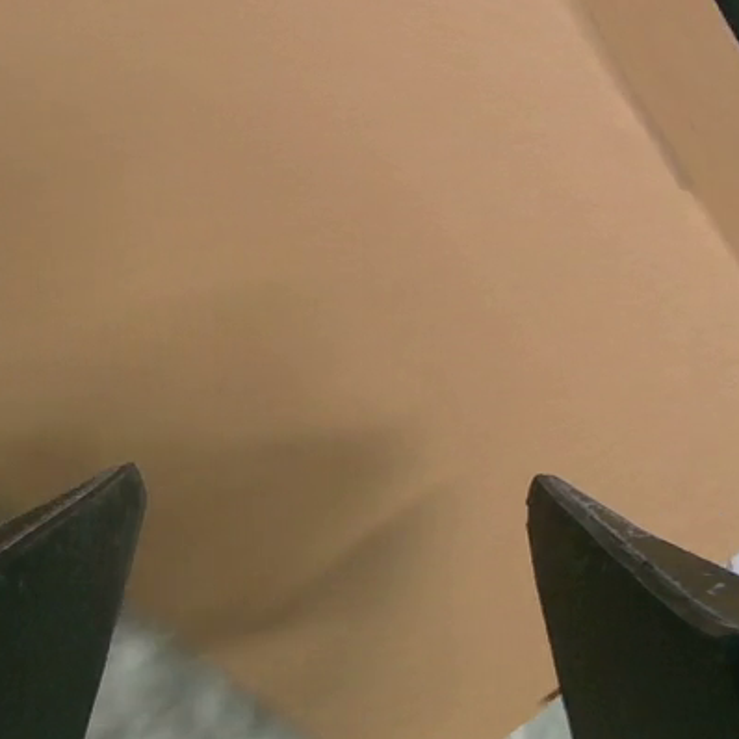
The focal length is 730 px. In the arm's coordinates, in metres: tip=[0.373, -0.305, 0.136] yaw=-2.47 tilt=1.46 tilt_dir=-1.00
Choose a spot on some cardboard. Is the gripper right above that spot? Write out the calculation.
Cardboard: at (355, 244)
Where the gripper would land: (79, 604)
Gap right in the picture ≈ 0.001 m
Gap up in the picture ≈ 0.063 m
Picture right, in the arm's axes = (cos(yaw), sin(yaw)) = (cos(-2.47), sin(-2.47)) = (-0.783, -0.622)
Picture up, in the arm's axes = (-sin(yaw), cos(yaw)) = (0.622, -0.783)
Move = gap right × picture right + gap up × picture up = 0.001 × (-0.783, -0.622) + 0.063 × (0.622, -0.783) = (0.038, -0.050) m
Goal = tip + move = (0.373, -0.305) + (0.038, -0.050) = (0.411, -0.355) m
Length of the move = √(0.038² + (-0.050)²) = 0.063 m
Lined up (within 0.02 m)? 0.063 ≥ 0.02, so no
